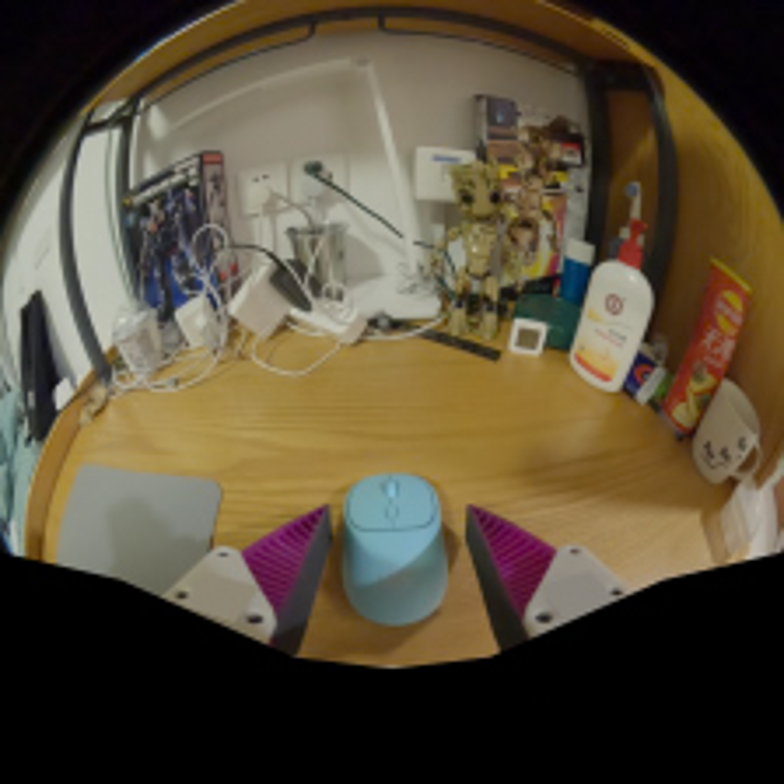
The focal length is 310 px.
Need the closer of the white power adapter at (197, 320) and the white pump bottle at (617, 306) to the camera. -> The white pump bottle
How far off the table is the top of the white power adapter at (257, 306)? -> Approximately 9.4 cm
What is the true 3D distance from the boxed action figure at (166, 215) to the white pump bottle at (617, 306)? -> Approximately 62.4 cm
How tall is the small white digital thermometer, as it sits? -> Approximately 4.2 cm
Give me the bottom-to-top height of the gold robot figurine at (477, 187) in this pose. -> Approximately 21.3 cm
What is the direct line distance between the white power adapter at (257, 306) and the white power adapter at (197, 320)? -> Approximately 11.0 cm
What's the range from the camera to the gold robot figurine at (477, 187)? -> Approximately 31.3 cm
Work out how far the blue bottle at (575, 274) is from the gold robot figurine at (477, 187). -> Approximately 20.7 cm
